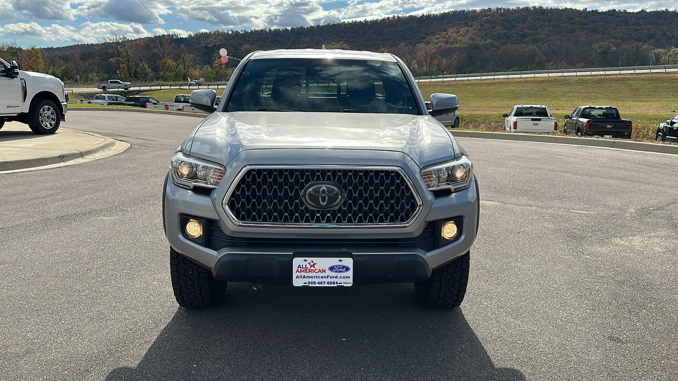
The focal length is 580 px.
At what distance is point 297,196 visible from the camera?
330 cm

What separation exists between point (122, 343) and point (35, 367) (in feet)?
1.58

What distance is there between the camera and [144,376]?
3.06 m

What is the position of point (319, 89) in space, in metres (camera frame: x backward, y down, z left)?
(-4.96, -0.86, 0.16)

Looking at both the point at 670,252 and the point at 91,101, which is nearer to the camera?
the point at 670,252

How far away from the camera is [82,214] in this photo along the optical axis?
6.99 metres

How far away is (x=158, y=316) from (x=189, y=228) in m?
0.85

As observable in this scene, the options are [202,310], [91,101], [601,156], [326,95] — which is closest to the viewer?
[202,310]

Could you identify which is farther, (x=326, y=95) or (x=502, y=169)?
(x=502, y=169)

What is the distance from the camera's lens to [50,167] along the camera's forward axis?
10.8 metres

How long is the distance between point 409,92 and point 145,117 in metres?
26.6

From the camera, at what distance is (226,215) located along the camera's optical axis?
10.7ft

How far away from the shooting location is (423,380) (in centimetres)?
307

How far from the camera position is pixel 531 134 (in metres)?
18.9

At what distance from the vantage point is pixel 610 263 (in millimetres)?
5320

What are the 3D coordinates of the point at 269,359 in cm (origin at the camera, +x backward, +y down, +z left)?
(-330, 96, 40)

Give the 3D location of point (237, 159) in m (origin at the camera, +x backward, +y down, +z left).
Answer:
(-3.32, -0.18, 0.58)

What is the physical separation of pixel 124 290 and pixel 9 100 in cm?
1219

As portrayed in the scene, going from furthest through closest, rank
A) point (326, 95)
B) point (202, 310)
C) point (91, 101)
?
point (91, 101) → point (326, 95) → point (202, 310)

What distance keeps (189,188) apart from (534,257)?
347 centimetres

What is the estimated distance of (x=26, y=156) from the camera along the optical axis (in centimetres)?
1116

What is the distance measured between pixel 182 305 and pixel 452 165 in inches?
79.5

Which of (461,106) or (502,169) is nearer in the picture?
(502,169)
